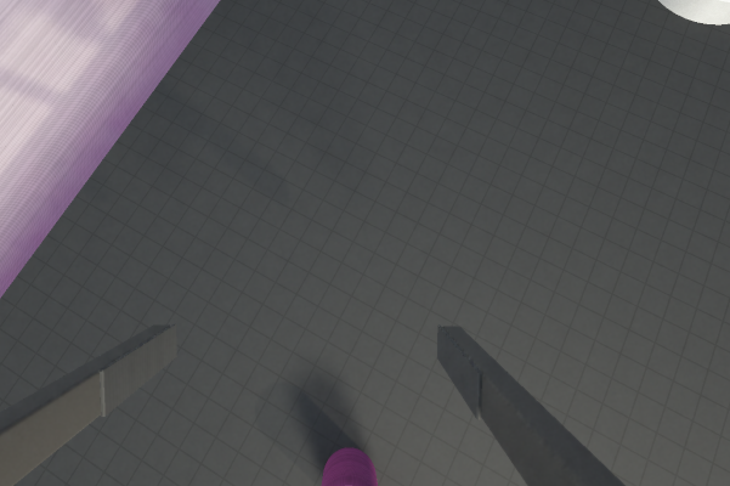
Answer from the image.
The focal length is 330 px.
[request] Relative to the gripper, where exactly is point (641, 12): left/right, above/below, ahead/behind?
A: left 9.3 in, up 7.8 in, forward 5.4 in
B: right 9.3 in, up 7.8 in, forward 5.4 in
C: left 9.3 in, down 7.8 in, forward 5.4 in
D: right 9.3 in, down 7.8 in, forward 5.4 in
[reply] B
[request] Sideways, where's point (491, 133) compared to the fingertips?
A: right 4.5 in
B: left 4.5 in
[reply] A
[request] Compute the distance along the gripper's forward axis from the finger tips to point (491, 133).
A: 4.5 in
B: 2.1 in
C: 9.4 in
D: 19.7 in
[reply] A
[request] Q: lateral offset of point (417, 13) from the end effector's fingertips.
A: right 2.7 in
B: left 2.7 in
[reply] A
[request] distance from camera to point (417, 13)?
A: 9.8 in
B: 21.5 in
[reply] A
